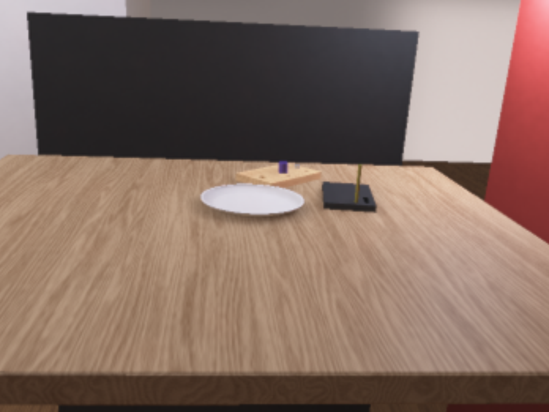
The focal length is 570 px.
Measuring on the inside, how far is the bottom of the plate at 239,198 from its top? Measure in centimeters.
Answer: 1 cm
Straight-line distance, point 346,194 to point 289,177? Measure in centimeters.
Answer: 12 cm
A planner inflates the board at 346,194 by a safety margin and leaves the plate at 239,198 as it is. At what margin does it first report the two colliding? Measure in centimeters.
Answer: 3 cm
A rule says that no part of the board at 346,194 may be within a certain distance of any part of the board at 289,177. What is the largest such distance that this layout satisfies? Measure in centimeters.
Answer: 4 cm
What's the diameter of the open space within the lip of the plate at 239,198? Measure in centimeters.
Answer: 15 cm
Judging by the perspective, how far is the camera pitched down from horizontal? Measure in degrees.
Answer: 17 degrees
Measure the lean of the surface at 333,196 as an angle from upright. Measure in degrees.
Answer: 89 degrees
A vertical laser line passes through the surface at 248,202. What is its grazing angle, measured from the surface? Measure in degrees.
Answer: 88 degrees
